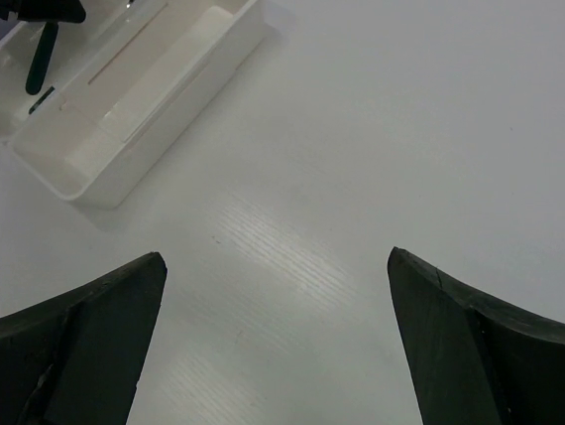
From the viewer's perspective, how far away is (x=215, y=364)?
12.77 inches

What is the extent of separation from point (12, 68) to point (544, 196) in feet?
1.751

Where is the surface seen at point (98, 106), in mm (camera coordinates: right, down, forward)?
(-187, -108, 398)

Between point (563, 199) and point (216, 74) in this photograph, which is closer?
point (563, 199)

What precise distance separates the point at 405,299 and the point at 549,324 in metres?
0.051

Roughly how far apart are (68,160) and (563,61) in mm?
495

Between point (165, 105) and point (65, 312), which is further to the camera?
point (165, 105)

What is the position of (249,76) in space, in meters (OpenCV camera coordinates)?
(-0.035, -0.141, 0.407)

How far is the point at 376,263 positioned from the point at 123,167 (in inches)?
9.32

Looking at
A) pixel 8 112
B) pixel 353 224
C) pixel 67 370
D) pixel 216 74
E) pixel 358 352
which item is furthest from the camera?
pixel 8 112

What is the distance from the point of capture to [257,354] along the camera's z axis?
12.68 inches

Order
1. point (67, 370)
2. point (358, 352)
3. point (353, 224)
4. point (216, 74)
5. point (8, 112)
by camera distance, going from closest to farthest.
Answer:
point (67, 370)
point (358, 352)
point (353, 224)
point (216, 74)
point (8, 112)

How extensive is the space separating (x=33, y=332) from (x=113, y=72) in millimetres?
372

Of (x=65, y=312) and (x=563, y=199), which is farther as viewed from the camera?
(x=563, y=199)

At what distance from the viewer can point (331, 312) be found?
32.4cm

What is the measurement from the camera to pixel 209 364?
0.325 m

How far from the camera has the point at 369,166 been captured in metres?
0.359

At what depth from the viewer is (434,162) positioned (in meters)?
0.351

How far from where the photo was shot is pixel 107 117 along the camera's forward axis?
411 millimetres

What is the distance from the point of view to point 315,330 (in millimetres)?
322

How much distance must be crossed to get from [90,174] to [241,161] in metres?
0.155

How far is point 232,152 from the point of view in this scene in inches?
15.09

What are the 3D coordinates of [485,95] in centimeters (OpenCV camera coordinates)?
(19.2, -11.0, 36.3)
